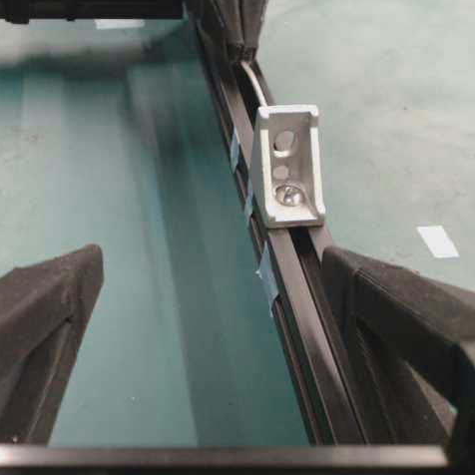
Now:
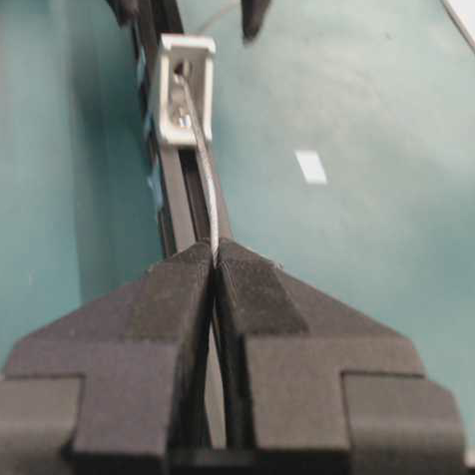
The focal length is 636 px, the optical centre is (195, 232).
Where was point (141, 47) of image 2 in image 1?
[234, 126]
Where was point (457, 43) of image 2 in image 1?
out of view
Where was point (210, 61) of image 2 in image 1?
[314, 127]
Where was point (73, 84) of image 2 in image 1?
[163, 179]
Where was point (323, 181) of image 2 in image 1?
[455, 255]
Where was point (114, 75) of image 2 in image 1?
[205, 166]
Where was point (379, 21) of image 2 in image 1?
out of view
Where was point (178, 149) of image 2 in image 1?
[288, 227]
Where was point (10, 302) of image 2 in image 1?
[113, 422]
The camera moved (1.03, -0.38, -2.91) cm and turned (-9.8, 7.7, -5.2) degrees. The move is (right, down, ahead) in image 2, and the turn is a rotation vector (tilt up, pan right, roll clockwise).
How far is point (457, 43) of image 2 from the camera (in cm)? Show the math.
Match in image 1: out of view, so can't triangulate
Estimated depth ≈ 38.2 cm
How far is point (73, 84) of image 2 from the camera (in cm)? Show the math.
Match in image 1: (163, 179)
Lens distortion: small
Corrected for the turn = (163, 179) rotated by (9.8, -7.7, 5.2) degrees = (84, 58)
Shift in y = 58 − 84 = -26 px
Pixels from centre = 58 − 232 = -174 px
Depth = (focal length × move down − pixels from centre × move ahead) / shift = (636 × (-0.38) − (-174) × (-2.91)) / (-26) = (-241.68 − 506.34) / (-26) = -748.02 / (-26) = 28.8 cm
